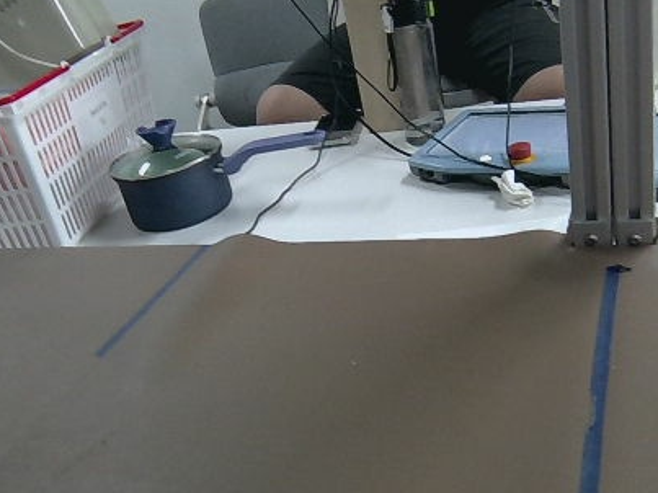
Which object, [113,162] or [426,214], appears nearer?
[426,214]

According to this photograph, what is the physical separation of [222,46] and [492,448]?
228.0 cm

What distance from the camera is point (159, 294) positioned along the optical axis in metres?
0.713

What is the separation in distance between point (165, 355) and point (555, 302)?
311 millimetres

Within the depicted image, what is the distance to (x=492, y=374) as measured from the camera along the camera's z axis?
50.0 cm

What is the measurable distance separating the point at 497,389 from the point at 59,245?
2.555ft

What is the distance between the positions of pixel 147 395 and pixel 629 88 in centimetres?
41.6

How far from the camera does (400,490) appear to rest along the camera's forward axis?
423mm

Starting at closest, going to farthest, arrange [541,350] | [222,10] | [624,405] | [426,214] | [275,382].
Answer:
[624,405], [541,350], [275,382], [426,214], [222,10]

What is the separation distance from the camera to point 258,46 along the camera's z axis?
8.213 feet

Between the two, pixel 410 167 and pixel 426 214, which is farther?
pixel 410 167

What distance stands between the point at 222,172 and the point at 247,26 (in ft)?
4.879

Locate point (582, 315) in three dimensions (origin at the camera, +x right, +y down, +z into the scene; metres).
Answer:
(0.182, 0.050, 0.536)

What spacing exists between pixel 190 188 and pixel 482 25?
0.728 m

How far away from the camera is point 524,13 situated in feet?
4.737

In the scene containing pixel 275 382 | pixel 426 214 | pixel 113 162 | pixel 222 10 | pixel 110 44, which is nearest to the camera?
pixel 275 382

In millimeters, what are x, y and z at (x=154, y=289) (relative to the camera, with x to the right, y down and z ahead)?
(-167, 42, 726)

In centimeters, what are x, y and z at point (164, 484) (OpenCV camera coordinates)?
(-10.4, 15.0, 47.2)

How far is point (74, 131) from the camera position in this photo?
1131mm

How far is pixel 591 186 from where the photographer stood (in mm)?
581

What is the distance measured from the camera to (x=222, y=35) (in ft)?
8.270

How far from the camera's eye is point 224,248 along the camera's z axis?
2.543 ft

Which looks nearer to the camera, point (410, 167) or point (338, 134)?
point (410, 167)
